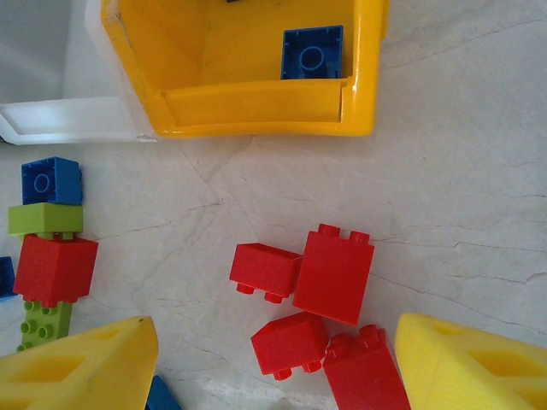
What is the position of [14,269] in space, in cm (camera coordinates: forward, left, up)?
(26.0, 20.0, -5.0)

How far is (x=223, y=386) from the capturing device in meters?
0.20

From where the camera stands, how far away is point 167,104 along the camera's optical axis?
176 millimetres

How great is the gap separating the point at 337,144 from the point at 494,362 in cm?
14.2

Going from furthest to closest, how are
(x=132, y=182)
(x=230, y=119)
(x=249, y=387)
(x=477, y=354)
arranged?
(x=132, y=182) > (x=249, y=387) > (x=230, y=119) > (x=477, y=354)

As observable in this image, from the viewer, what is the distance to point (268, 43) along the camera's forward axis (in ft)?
0.68

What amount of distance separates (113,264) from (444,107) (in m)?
0.23

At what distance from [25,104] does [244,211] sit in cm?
15.2

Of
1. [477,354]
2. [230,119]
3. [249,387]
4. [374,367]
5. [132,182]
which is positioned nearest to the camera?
[477,354]

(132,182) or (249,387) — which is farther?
(132,182)

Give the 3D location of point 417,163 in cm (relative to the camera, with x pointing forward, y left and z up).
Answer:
(18.1, -8.0, 2.3)

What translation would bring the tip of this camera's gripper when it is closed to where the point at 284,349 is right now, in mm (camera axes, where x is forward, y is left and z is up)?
(70, -6, -35)

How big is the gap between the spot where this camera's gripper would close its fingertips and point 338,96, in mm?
110

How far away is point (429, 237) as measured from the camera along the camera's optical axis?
17.6 cm

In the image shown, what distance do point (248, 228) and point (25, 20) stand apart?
20.9 centimetres

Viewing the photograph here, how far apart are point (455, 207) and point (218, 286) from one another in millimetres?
143

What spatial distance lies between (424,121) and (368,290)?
0.318 ft

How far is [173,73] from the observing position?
18.8 centimetres

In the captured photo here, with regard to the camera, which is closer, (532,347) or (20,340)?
(532,347)

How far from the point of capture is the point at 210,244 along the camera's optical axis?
21.3cm

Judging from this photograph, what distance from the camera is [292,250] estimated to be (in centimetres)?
19.7

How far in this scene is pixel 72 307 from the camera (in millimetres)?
241

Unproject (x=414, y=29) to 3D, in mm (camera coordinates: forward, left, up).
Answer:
(187, -82, 99)

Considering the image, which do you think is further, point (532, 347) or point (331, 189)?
point (331, 189)

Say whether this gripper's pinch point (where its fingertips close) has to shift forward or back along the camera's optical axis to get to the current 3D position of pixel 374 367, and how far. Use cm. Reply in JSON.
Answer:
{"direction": "forward", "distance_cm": 5.9}

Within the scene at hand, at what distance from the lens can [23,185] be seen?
23.2 cm

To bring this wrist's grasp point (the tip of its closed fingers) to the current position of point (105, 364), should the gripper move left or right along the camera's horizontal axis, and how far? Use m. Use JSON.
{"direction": "left", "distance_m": 0.034}
